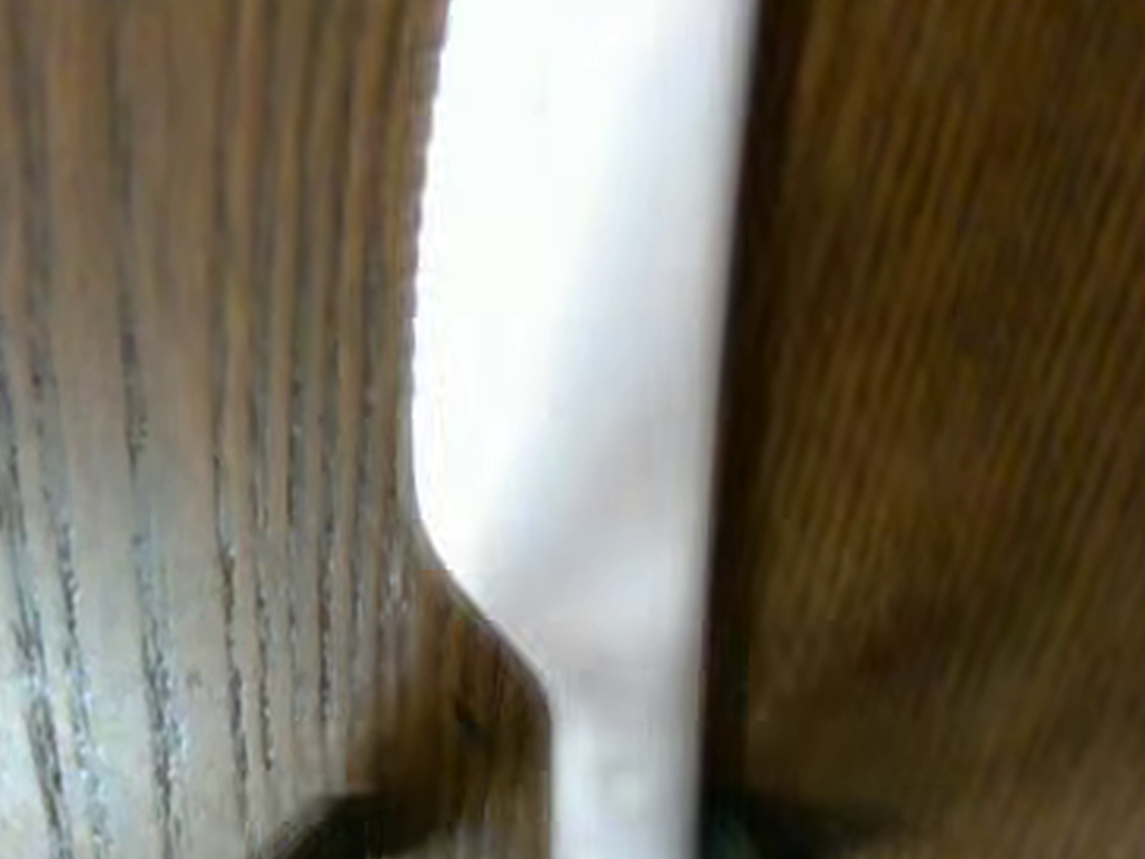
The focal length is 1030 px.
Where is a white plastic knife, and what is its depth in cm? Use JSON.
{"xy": [580, 199], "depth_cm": 6.9}
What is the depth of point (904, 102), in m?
0.07
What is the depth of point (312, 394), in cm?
7.9
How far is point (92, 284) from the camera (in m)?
0.08
